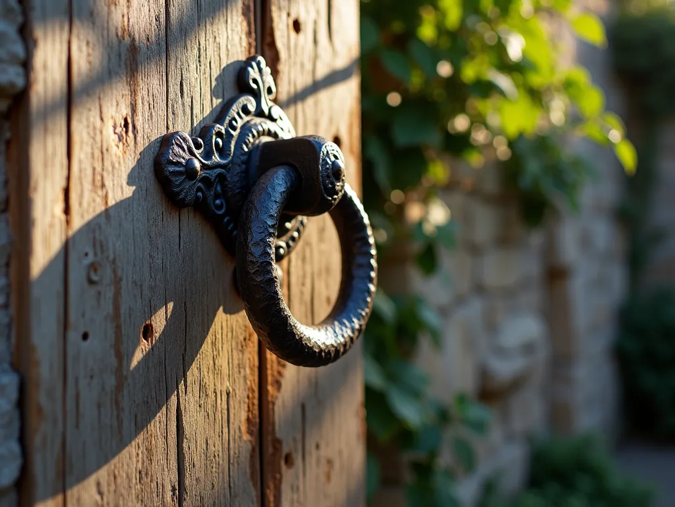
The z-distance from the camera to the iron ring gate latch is 53.1 centimetres.
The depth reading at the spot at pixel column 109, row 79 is 50.5 centimetres.
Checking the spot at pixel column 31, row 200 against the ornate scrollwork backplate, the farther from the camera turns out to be the ornate scrollwork backplate.
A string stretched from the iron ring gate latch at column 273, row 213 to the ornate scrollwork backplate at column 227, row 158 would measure 4.5 centimetres.
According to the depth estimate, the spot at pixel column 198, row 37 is 54.6 centimetres from the camera.
